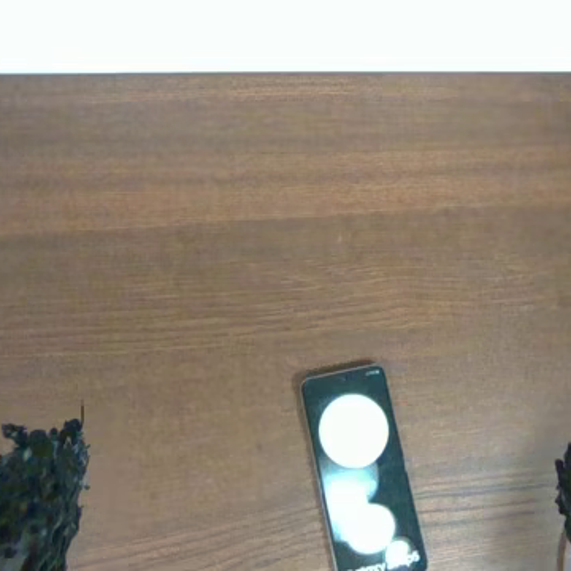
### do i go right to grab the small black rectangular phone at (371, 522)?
yes

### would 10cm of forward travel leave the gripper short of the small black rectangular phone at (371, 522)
yes

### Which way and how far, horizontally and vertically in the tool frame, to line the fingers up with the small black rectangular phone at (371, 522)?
3.1cm to the right, 27.2cm down

